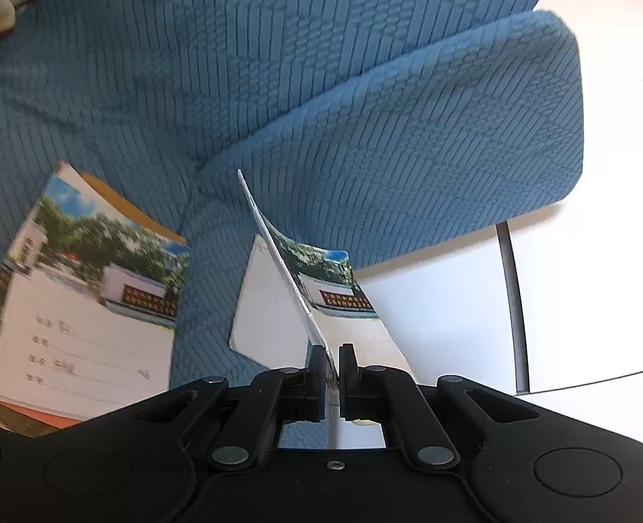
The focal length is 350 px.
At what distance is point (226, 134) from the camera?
435 millimetres

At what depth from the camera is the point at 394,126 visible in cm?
40.7

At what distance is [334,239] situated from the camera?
61.9cm

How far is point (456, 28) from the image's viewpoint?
304mm

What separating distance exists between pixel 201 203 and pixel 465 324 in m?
0.521

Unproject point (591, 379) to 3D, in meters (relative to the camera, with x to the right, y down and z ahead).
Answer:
(0.472, 0.205, 0.453)

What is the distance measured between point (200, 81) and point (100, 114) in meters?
0.133

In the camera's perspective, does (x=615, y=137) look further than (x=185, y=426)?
Yes

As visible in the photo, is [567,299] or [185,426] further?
[567,299]

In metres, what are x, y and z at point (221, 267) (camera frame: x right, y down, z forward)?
(-0.140, 0.008, 0.479)

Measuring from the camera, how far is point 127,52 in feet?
1.073

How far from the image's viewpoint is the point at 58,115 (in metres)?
0.284

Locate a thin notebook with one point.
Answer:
(336, 296)

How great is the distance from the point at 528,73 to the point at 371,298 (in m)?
0.570

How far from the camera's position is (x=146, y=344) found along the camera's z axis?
0.977ft

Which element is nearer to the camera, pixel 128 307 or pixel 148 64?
pixel 128 307

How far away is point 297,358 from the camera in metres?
0.566

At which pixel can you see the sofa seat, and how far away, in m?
(383,128), 0.408 m

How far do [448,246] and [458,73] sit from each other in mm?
446
